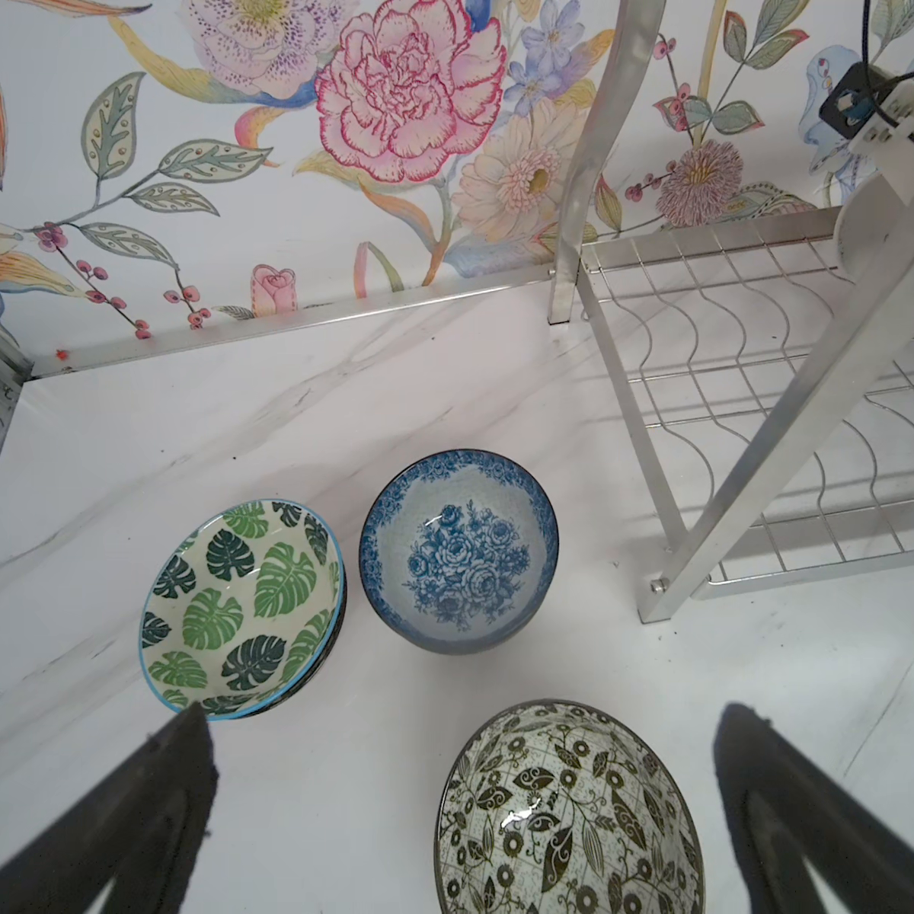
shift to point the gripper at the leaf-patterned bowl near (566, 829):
right: 5.3 cm, down: 20.0 cm
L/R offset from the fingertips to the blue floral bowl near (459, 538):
left: 0.4 cm
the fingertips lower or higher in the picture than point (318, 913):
higher
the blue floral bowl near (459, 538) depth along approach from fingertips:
22.0 cm
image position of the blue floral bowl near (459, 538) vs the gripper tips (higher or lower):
higher
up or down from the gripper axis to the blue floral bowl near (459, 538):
down
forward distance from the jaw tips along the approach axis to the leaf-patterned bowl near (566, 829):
9.2 cm
